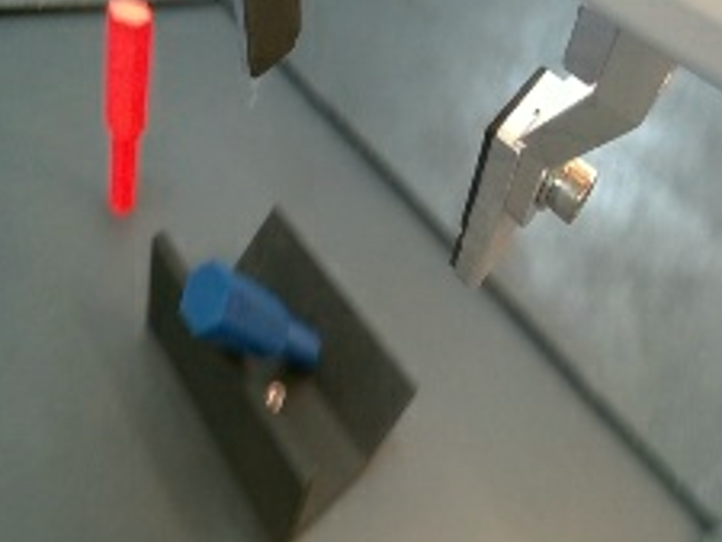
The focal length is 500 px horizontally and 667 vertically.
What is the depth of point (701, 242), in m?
0.348
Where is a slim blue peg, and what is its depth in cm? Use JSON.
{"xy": [255, 319], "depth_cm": 21.1}
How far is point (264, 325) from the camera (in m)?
0.218
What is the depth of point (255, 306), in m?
0.210
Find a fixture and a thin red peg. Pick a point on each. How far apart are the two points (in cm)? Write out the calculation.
Fixture: pixel (332, 421), depth ≈ 26.9 cm
Thin red peg: pixel (126, 101), depth ≈ 28.0 cm
Offset across the image ≈ 17.5 cm
Depth offset = 28.0 - 26.9 = 1.1 cm
Total distance = sqrt(offset across the image^2 + depth offset^2) = sqrt(17.5^2 + 1.1^2) = 17.5 cm
